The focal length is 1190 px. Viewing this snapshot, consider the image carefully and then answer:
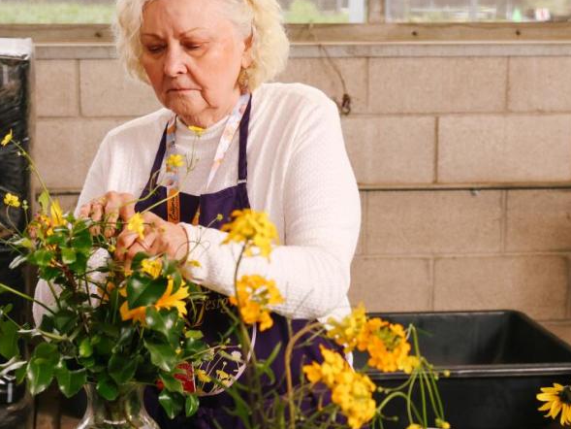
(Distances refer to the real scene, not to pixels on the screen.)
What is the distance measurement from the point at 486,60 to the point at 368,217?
2.13 ft

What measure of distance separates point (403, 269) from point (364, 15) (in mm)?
895

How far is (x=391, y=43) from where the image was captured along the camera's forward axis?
156 inches

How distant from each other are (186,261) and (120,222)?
0.09 m

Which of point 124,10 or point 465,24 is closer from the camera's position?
point 124,10

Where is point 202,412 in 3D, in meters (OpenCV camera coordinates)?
(-0.14, 0.33, 1.99)

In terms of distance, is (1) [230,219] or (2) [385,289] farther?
(2) [385,289]

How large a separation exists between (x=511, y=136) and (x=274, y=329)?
215 centimetres

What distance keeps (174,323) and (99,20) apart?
293 centimetres

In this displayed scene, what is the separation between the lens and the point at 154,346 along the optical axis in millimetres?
1336

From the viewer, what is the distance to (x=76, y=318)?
4.47 feet

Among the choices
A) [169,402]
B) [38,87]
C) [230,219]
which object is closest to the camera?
[169,402]

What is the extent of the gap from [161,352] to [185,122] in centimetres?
95

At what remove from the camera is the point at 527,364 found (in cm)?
361

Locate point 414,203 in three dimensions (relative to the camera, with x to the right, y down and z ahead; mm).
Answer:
(434, -37, 4066)

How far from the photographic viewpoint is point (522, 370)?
3463mm

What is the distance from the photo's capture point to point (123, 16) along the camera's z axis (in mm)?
2257

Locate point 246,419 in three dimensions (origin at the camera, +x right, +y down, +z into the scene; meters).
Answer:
(-0.04, 0.19, 1.10)

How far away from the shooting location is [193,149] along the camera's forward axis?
2.25 metres

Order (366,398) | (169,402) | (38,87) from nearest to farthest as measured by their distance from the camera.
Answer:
(366,398) < (169,402) < (38,87)

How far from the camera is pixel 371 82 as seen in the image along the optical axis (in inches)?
157

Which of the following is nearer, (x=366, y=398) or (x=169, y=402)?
(x=366, y=398)

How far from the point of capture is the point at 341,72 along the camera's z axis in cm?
397
